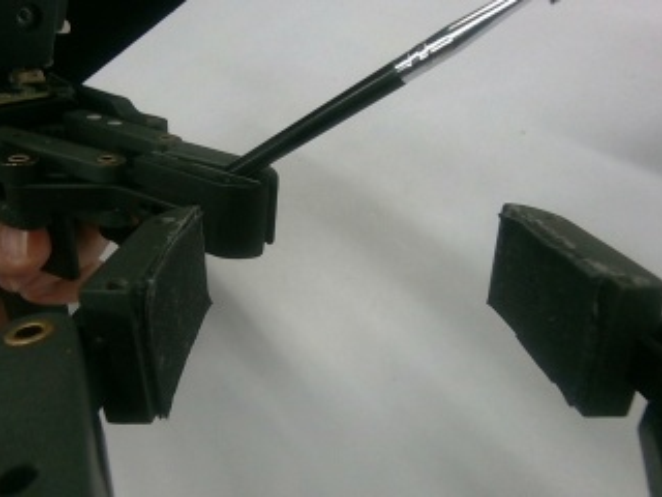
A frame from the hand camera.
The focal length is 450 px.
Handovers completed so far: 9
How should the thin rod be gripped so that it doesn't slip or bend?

Gently but firmly, around its shaft.

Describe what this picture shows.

A black gripper at the left holds a thin black and silver rod over a pale surface, with two dark padded gripper fingers in the foreground and part of someone's hand at the left edge.

Work out how far the point @ x=367, y=92 is from the spot at x=443, y=42. No need to be exact.

2 cm

Depth of the spot at x=559, y=305 from the viewer? No need to be exact.

8 cm

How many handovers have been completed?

9 handovers

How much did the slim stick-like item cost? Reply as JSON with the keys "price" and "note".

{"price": null, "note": "The price can't be told from the photo."}

